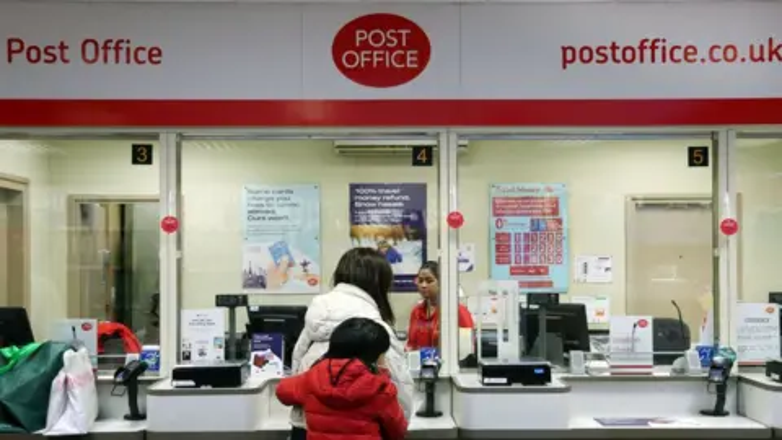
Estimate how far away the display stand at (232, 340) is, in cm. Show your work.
Endpoints: (231, 294), (231, 359)
True size ≈ 36.9 cm
Apparent size = 359 − 294 = 65 px
Focal length ≈ 780 px
Depth = focal length × true size ÷ apparent size = 780 × 36.9 ÷ 65 = 442.8 cm
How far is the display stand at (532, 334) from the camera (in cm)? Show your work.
Endpoints: (529, 292), (528, 353)
True size ≈ 34.2 cm
Apparent size = √((529 − 528)² + (353 − 292)²) = 61 px
Depth = focal length × true size ÷ apparent size = 780 × 34.2 ÷ 61 = 437.3 cm
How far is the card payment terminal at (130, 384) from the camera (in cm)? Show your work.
Endpoints: (130, 360), (128, 420)
True size ≈ 31.7 cm
Apparent size = √((130 − 128)² + (420 − 360)²) = 60 px
Depth = focal length × true size ÷ apparent size = 780 × 31.7 ÷ 60 = 412.1 cm
